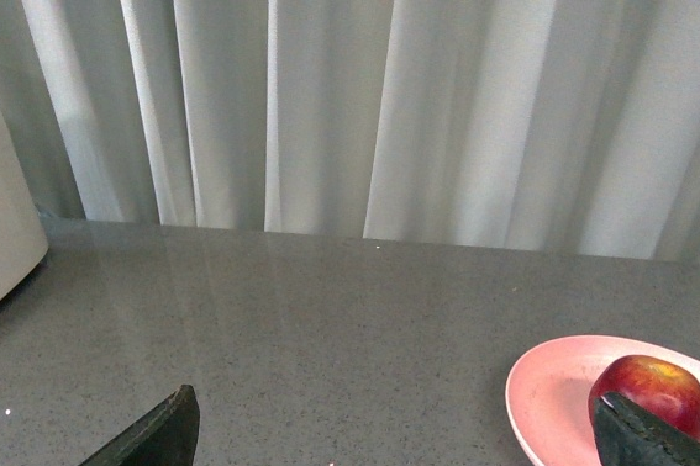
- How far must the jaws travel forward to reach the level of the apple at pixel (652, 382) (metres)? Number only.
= 0.209
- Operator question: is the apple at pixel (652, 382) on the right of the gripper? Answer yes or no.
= Yes.
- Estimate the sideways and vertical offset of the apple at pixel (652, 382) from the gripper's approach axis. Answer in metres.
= 0.221 to the right, then 0.165 down
